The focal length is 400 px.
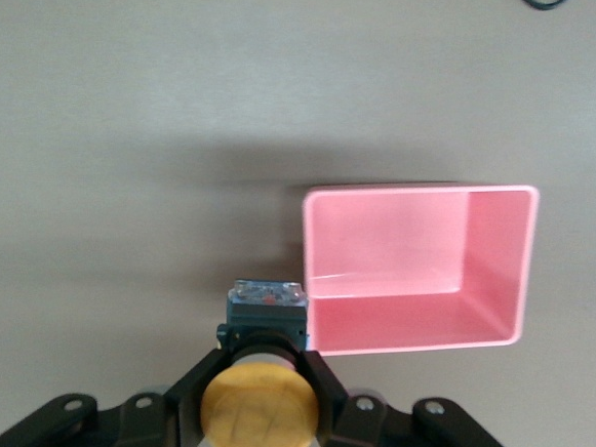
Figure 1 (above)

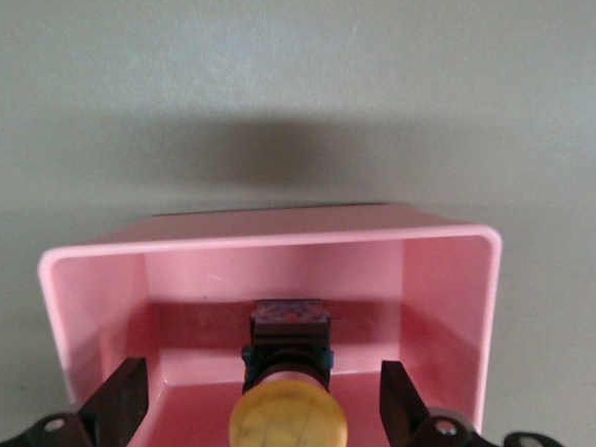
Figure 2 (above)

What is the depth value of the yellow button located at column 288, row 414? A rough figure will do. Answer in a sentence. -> The distance between the lens and the yellow button located at column 288, row 414 is 0.12 meters.
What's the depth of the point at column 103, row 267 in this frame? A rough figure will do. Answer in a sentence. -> From where the picture was taken, the point at column 103, row 267 is about 0.15 meters away.
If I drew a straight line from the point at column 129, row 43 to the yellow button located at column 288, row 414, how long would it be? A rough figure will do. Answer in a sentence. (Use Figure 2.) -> distance from the point at column 129, row 43 to the yellow button located at column 288, row 414 is roughly 0.16 meters
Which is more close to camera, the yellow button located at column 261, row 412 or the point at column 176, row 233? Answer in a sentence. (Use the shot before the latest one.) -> Between the yellow button located at column 261, row 412 and the point at column 176, row 233, the lens is nearest to the yellow button located at column 261, row 412.
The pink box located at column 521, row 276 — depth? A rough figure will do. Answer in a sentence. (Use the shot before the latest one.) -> The depth of the pink box located at column 521, row 276 is 0.27 meters.
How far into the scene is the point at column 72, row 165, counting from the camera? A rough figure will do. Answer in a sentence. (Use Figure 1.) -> The range from the camera to the point at column 72, row 165 is 0.29 meters.
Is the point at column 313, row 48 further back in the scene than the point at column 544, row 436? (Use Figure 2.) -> yes
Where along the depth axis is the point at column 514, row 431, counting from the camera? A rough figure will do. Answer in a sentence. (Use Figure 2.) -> The picture puts the point at column 514, row 431 at a depth of 0.24 meters.
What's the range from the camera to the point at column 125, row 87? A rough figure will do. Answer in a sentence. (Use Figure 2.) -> Looking through the camera, the point at column 125, row 87 is about 0.17 meters away.
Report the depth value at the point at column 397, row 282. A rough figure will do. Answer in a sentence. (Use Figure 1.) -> From where the picture was taken, the point at column 397, row 282 is about 0.33 meters away.
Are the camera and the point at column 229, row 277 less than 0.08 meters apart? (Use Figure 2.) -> no
